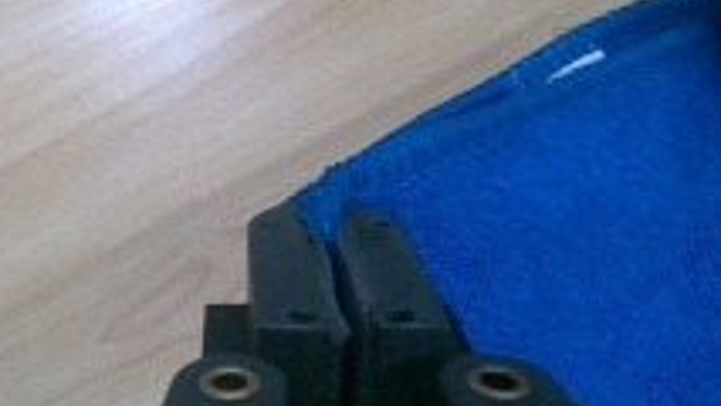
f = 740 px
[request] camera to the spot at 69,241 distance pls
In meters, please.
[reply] 0.190 meters
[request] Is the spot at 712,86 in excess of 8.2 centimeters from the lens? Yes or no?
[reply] yes
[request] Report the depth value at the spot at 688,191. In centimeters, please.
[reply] 15.9 centimeters
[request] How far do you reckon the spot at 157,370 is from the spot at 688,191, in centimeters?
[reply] 12.3 centimeters
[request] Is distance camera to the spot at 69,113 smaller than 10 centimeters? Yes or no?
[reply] no
